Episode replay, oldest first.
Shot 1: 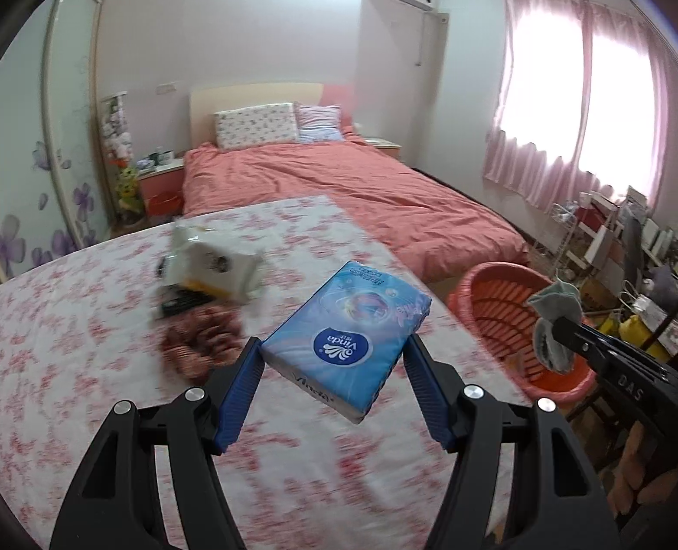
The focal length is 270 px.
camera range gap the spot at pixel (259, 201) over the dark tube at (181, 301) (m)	0.81
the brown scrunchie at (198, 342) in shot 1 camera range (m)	0.21
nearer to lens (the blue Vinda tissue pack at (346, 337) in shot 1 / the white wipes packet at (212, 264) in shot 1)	blue Vinda tissue pack
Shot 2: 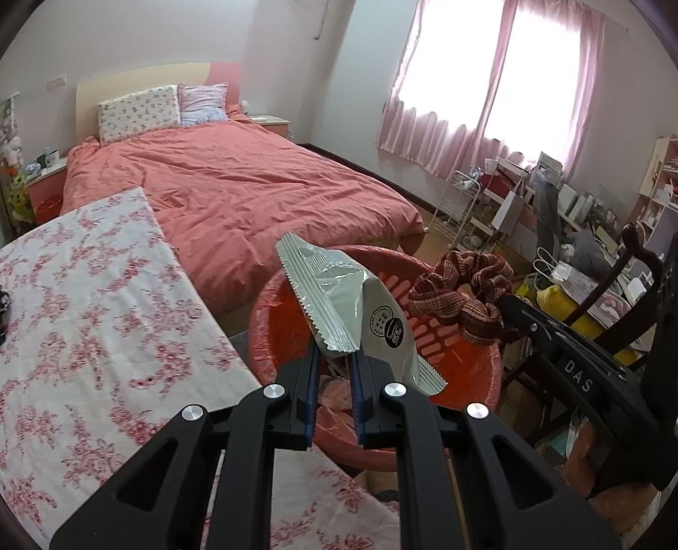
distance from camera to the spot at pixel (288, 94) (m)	2.42
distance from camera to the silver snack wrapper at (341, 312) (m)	0.12
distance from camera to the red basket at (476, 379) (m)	0.27
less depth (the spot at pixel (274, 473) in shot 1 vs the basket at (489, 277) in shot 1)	spot at pixel (274, 473) in shot 1
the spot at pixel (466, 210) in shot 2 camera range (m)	2.09
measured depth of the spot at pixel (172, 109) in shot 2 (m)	1.46
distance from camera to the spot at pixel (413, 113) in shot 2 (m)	2.09
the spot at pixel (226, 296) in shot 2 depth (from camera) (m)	0.62
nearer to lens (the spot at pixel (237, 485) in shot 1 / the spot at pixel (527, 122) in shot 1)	spot at pixel (237, 485) in shot 1
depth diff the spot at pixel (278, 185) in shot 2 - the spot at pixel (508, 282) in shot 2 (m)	0.85
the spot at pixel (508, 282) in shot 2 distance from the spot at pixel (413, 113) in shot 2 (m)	2.50
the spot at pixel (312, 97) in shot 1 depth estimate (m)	2.05
